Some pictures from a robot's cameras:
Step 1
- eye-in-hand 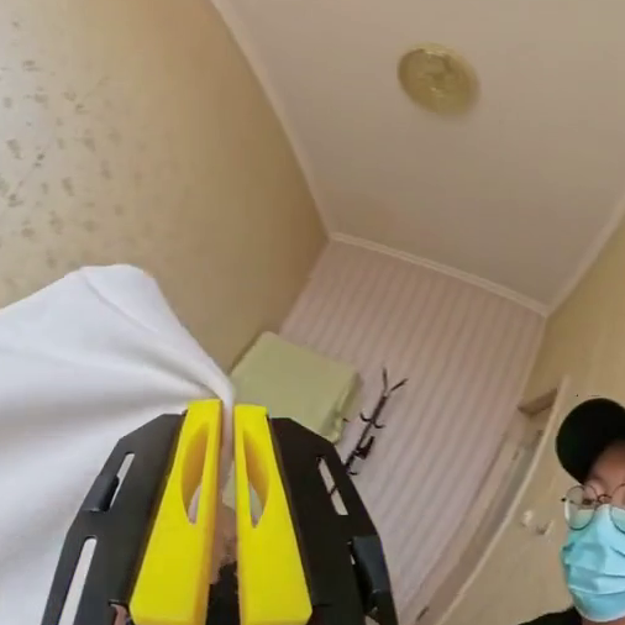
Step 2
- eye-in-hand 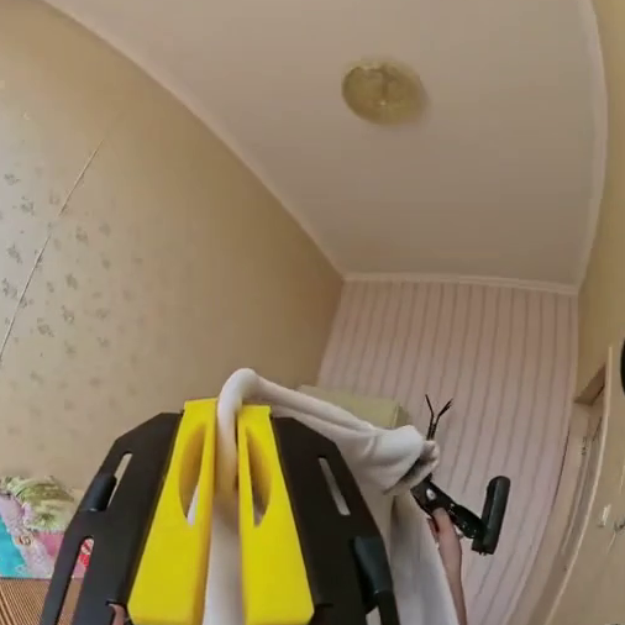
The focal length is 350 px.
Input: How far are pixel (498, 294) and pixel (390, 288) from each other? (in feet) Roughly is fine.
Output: Close to 3 ft.
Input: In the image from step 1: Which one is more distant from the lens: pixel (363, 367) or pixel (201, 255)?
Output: Pixel (363, 367) is the farther one.
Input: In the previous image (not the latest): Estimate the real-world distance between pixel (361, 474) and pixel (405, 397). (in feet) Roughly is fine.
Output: About 2 ft, straight-line.
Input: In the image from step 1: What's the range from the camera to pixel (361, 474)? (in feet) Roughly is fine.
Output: The depth is 8 ft.
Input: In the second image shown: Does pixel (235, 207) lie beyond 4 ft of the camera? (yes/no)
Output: yes
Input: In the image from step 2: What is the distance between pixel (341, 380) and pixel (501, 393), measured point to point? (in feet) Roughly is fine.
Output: I'd say 4 ft.
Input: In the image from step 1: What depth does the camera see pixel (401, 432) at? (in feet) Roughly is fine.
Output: It's roughly 9 ft from the lens.
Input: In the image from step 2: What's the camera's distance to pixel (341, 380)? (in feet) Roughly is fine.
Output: Close to 10 ft.
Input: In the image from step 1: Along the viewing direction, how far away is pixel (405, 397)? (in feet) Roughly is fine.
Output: Roughly 9 ft from the viewpoint.
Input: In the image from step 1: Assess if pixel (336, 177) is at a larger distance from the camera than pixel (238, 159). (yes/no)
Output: yes
